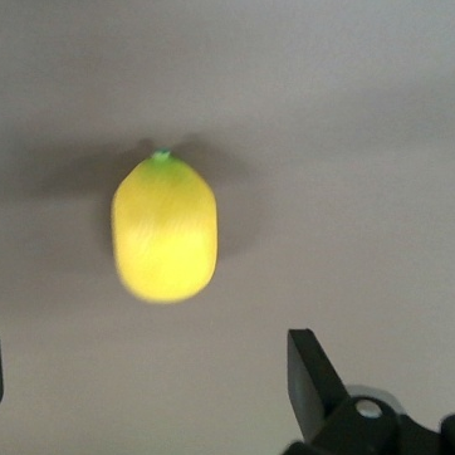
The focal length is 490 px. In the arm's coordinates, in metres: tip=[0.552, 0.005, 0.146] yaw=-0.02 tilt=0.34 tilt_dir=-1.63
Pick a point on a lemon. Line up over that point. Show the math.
Lemon: pixel (164, 226)
Spot straight below the gripper: (159, 163)
Offset right in the picture ≈ 0.003 m
Offset up in the picture ≈ -0.023 m
Picture right, in the arm's axes = (cos(yaw), sin(yaw)) = (cos(-0.02), sin(-0.02)) = (1.000, -0.020)
Picture up, in the arm's axes = (-sin(yaw), cos(yaw)) = (0.020, 1.000)
Move = offset right × picture right + offset up × picture up = 0.003 × (1.000, -0.020) + (-0.023) × (0.020, 1.000) = (0.003, -0.023) m
Goal = tip + move = (0.552, 0.005) + (0.003, -0.023) = (0.555, -0.018) m
Length of the move = √(0.003² + (-0.023)²) = 0.023 m
Lined up before moving (within 0.02 m)? 0.023 ≥ 0.02, so no
